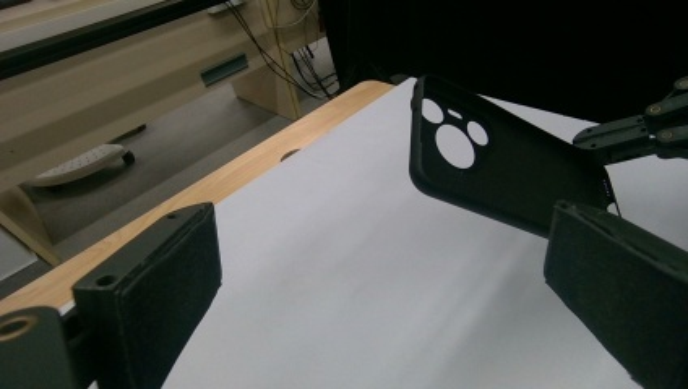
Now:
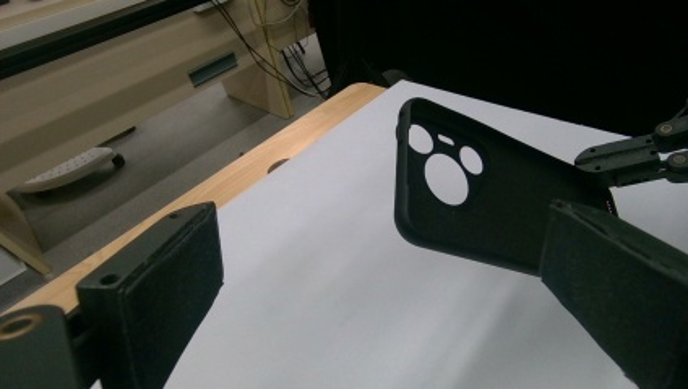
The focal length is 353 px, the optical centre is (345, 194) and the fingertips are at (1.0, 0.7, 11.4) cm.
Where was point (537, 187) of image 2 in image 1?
[538, 161]
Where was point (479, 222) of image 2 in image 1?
[485, 184]
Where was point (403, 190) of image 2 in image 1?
[417, 147]
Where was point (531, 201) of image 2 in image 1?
[532, 172]
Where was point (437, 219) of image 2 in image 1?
[447, 177]
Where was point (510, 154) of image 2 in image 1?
[513, 131]
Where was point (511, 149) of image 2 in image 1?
[515, 127]
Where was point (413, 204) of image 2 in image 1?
[426, 161]
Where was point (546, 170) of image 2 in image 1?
[546, 148]
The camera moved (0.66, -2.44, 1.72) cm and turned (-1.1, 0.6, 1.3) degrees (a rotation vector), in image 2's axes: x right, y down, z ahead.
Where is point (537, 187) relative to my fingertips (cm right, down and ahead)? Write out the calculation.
Match in image 1: (538, 161)
Lens distortion: small
Without the rotation = (538, 161) rotated by (1.1, -0.6, -1.3) degrees = (533, 150)
Disparity in y = 150 - 187 = -37 px
Pixels from centre = 150 - 194 = -44 px
Depth = (focal length * move down - pixels from centre * move ahead) / disparity = (353 * (-2.44) - (-44) * 1.72) / (-37) = (-861.32 - (-75.68)) / (-37) = -785.64 / (-37) = 21.2 cm
Right of the camera ≈ 11.7 cm
Down from the camera ≈ -0.4 cm
From the fingertips = (right, down, depth) - fingertips = (11.7, -0.4, 21.2) - (1.0, 0.7, 11.4) = (10.7, -1.1, 9.8) cm
Would the fingertips close on that exact spot? no
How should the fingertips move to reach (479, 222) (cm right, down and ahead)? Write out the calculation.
Match in image 1: (485, 184)
Lens distortion: small
Without the rotation = (485, 184) rotated by (1.1, -0.6, -1.3) degrees = (481, 174)
Disparity in y = 174 - 222 = -48 px
Pixels from centre = 174 - 194 = -20 px
Depth = (focal length * move down - pixels from centre * move ahead) / disparity = (353 * (-2.44) - (-20) * 1.72) / (-48) = (-861.32 - (-34.4)) / (-48) = -826.92 / (-48) = 17.2 cm
Right of the camera = (x - centre x) * depth / focal length = (479 - 345) * 17.2 / 353 = 6.5 cm
Down from the camera = (y - centre y) * depth / focal length = (222 - 194) * 17.2 / 353 = 1.4 cm
From the fingertips = (right, down, depth) - fingertips = (6.5, 1.4, 17.2) - (1.0, 0.7, 11.4) = (5.5, 0.7, 5.8) cm
Would the fingertips close on that exact spot? no
